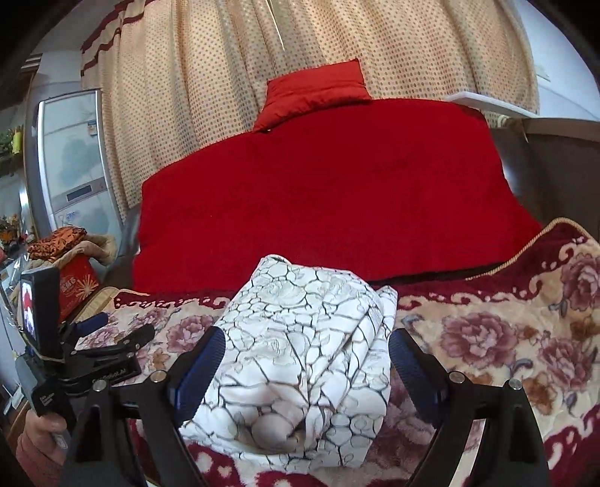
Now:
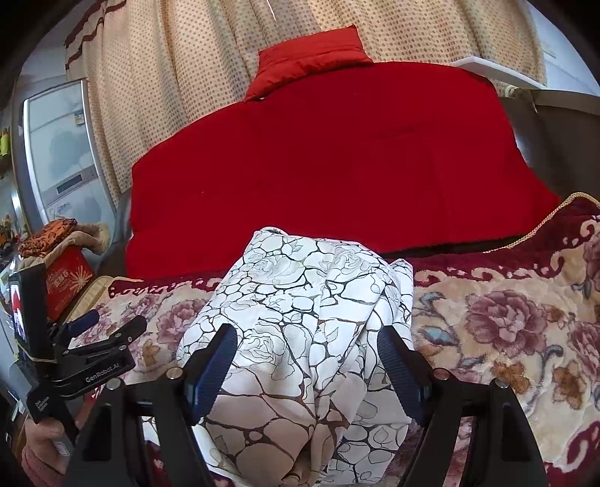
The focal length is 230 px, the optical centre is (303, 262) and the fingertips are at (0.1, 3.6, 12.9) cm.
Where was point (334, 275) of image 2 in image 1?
[329, 299]
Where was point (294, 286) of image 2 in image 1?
[296, 306]
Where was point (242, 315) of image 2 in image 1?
[253, 327]
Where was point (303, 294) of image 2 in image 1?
[304, 312]
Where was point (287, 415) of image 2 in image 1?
[287, 398]
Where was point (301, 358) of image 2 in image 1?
[300, 356]
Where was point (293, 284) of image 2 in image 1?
[296, 305]
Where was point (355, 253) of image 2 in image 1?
[346, 282]
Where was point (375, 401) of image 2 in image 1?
[356, 395]
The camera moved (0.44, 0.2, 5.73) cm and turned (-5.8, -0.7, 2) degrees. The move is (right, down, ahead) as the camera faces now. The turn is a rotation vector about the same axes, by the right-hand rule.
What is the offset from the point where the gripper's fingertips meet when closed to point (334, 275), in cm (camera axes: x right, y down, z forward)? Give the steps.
In image 1: (329, 299)
Lens distortion: small
Corrected for the turn = (329, 299) rotated by (5.8, 0.7, -2) degrees = (332, 274)
Shift in x = 332 - 334 = -2 px, too small to triangulate
Estimated depth ≈ 21.5 cm
Right of the camera = (x - centre x) × depth / focal length = (334 - 303) × 21.5 / 230 = 2.9 cm
Down from the camera = (y - centre y) × depth / focal length = (275 - 262) × 21.5 / 230 = 1.2 cm
Offset = (right, down, depth) - fingertips = (2.9, 1.2, 21.5) - (0.1, 3.6, 12.9) = (2.8, -2.4, 8.6) cm
Would closing now pinch that exact spot? no
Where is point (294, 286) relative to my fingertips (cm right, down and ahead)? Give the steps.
In image 1: (296, 306)
Lens distortion: small
Corrected for the turn = (296, 306) rotated by (5.8, 0.7, -2) degrees = (300, 282)
Shift in x = 300 - 294 = 6 px, too small to triangulate
Estimated depth ≈ 22.6 cm
Right of the camera = (x - centre x) × depth / focal length = (294 - 303) × 22.6 / 230 = -0.9 cm
Down from the camera = (y - centre y) × depth / focal length = (286 - 262) × 22.6 / 230 = 2.4 cm
Offset = (right, down, depth) - fingertips = (-0.9, 2.4, 22.6) - (0.1, 3.6, 12.9) = (-1.0, -1.2, 9.7) cm
Would closing now pinch that exact spot? no
